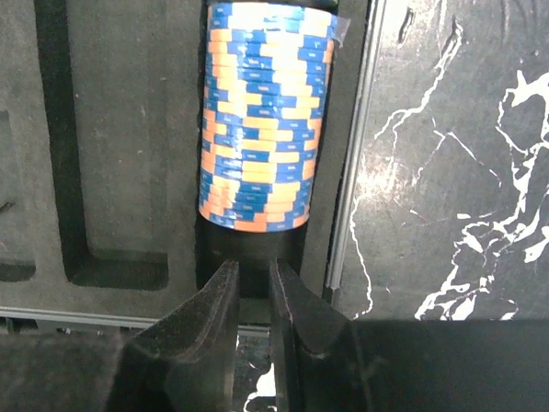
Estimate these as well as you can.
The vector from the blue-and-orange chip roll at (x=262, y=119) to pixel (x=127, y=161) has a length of 6.9 centimeters.
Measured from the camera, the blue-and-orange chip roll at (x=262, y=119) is 11.6 centimeters away.
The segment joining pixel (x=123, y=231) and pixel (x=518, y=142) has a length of 18.4 centimeters.
